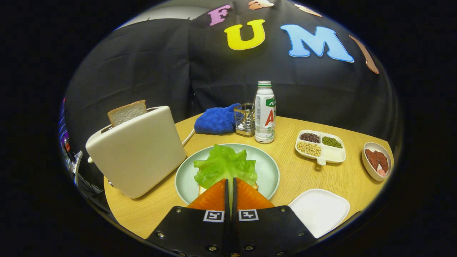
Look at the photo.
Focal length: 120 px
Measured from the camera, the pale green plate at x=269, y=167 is 22.3 cm away.
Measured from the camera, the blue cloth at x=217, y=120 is 41.2 cm away.
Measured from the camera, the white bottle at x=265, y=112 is 31.2 cm away.
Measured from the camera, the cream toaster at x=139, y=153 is 16.0 cm away.
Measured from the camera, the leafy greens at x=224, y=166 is 16.7 cm away.
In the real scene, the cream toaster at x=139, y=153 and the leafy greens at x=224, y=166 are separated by 15.8 cm, point to point.
